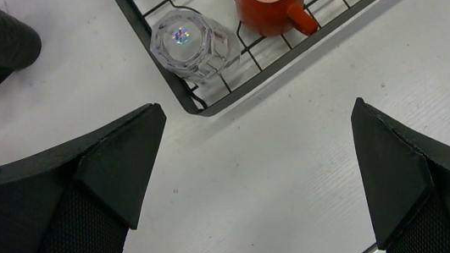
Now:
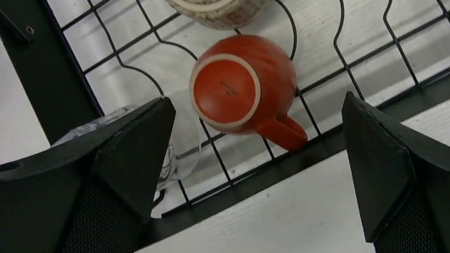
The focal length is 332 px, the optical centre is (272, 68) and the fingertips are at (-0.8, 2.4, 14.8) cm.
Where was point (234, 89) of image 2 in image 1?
out of view
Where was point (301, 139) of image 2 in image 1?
[314, 23]
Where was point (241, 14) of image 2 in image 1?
out of view
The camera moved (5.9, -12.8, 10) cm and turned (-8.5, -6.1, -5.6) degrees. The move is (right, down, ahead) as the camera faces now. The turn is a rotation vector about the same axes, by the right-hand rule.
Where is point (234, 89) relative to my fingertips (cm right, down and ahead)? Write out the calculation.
Match in image 1: out of view, so can't triangulate
Estimated depth ~ 16.7 cm
Right of the camera = (x - centre x) * depth / focal length = (234 - 272) * 16.7 / 332 = -1.9 cm
Down from the camera = (y - centre y) * depth / focal length = (89 - 68) * 16.7 / 332 = 1.1 cm
Offset = (right, down, depth) - fingertips = (-1.9, 1.1, 16.7) - (-0.8, 2.4, 14.8) = (-1.1, -1.3, 1.9) cm
Between the fingers? no
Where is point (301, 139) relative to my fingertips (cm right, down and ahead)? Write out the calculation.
Match in image 1: (314, 23)
Lens distortion: small
Without the rotation = (314, 23) rotated by (8.5, 6.1, 5.6) degrees = (359, -24)
Disparity in y = -24 - 139 = -163 px
Pixels from centre = -24 - 68 = -92 px
Depth = (focal length * move down - pixels from centre * move ahead) / disparity = (332 * (-12.8) - (-92) * 10) / (-163) = (-4249.6 - (-920)) / (-163) = -3329.6 / (-163) = 20.4 cm
Right of the camera = (x - centre x) * depth / focal length = (301 - 272) * 20.4 / 332 = 1.8 cm
Down from the camera = (y - centre y) * depth / focal length = (139 - 68) * 20.4 / 332 = 4.4 cm
Offset = (right, down, depth) - fingertips = (1.8, 4.4, 20.4) - (-0.8, 2.4, 14.8) = (2.6, 2.0, 5.6) cm
Between the fingers? no
